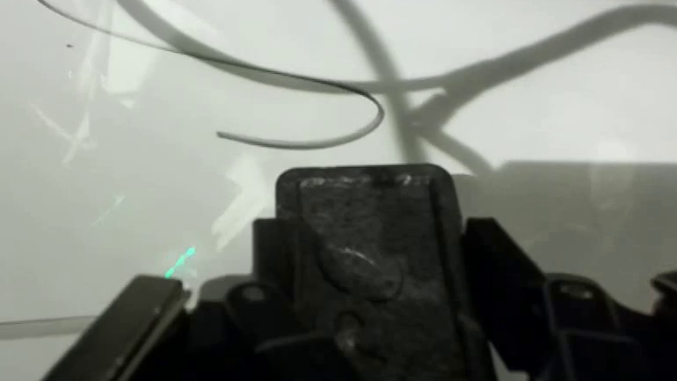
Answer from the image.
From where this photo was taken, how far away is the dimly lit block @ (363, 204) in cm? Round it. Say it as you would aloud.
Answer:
seventeen centimetres
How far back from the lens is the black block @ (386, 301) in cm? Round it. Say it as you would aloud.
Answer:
sixteen centimetres
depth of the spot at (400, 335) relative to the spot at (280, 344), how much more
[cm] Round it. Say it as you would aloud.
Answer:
five centimetres
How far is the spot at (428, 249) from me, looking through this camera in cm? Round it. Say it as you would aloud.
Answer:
seventeen centimetres
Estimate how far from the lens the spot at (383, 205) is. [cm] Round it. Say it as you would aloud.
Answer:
seventeen centimetres
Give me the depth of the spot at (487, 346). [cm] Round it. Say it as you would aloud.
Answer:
fifteen centimetres
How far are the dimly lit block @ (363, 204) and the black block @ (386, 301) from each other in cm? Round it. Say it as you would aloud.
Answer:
three centimetres
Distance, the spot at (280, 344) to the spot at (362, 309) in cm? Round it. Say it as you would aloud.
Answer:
six centimetres
